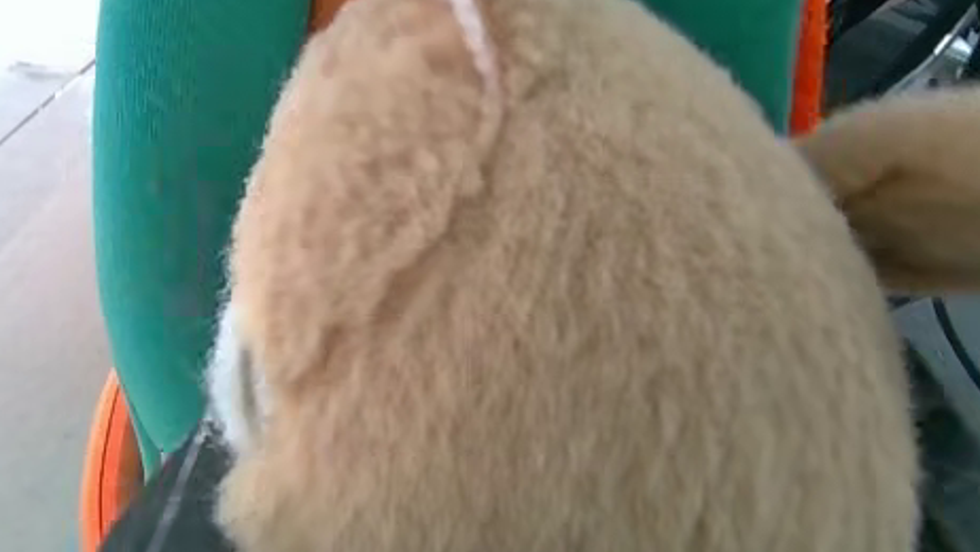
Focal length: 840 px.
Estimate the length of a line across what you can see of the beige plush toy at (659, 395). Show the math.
Physical size ~ 5.4 cm
Edges: (235, 243), (919, 489)
Size in the image = sqrt((919 - 235)**2 + (489 - 243)**2) = 727 px
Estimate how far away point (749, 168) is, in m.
0.061
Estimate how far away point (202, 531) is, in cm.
6.4
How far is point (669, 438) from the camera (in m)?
0.056
